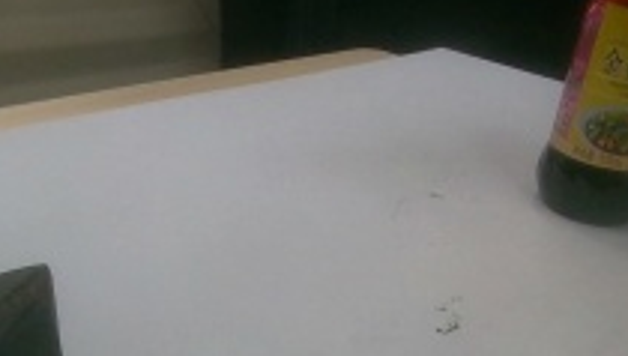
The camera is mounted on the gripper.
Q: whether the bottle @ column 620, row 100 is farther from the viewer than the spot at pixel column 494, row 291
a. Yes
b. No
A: a.
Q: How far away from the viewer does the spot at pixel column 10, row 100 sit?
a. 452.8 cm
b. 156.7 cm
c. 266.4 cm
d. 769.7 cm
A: b.
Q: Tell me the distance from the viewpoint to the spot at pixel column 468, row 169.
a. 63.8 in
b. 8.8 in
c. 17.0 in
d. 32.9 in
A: c.
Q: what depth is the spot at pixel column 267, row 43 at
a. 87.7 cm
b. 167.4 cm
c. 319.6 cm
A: b.
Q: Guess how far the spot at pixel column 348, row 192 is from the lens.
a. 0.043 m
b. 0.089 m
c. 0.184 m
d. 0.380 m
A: d.
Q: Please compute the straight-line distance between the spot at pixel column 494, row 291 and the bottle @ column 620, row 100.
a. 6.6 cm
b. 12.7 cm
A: b.
